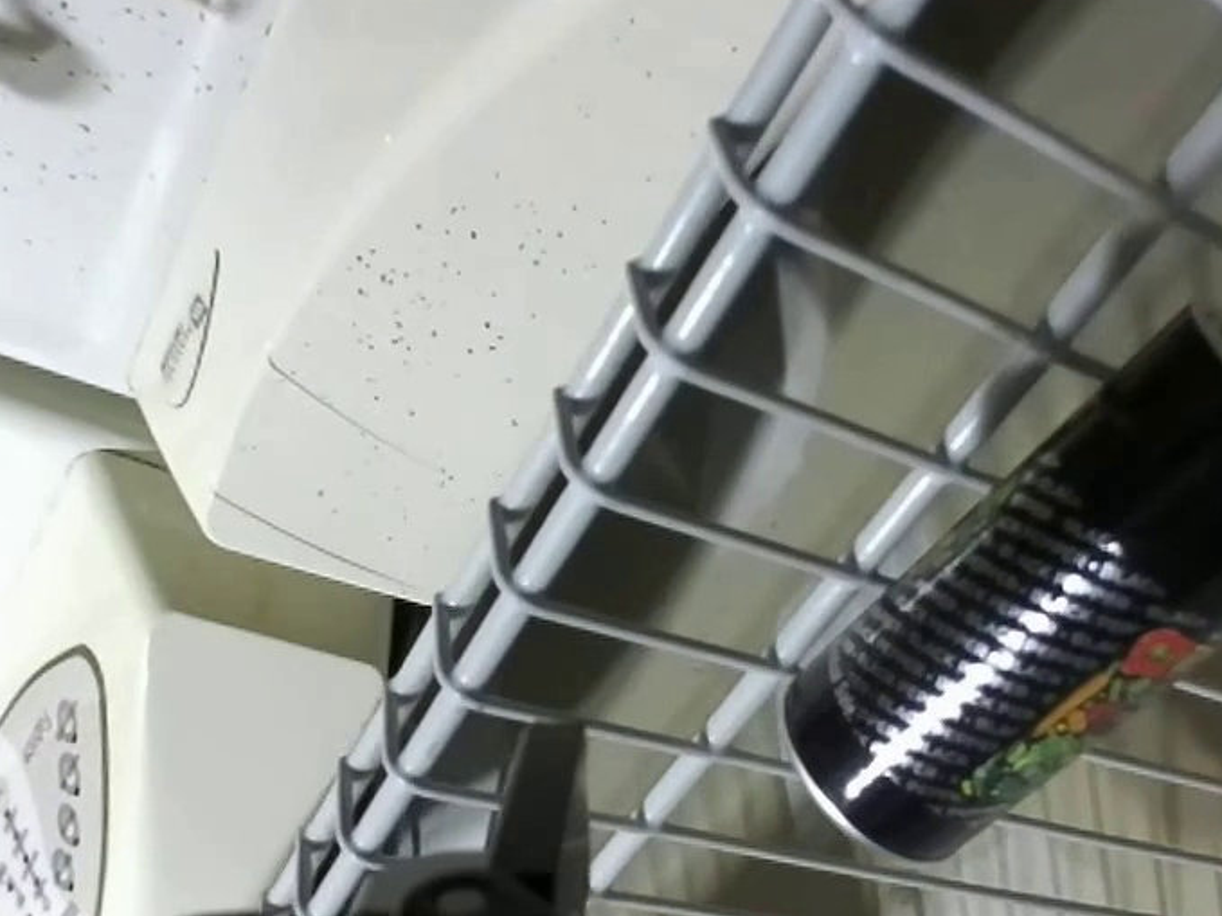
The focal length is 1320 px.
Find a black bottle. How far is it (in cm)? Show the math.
Pixel: (1068, 600)
Edges: (981, 503), (1147, 692)
Apparent size = √((1147 − 981)² + (692 − 503)²) = 252 px
Actual size ≈ 3.6 cm
Distance from the camera = focal length × actual size / apparent size = 1320 × 3.6 / 252 = 18.9 cm
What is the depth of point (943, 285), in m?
0.188
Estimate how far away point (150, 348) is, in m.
0.495
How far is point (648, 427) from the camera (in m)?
0.194
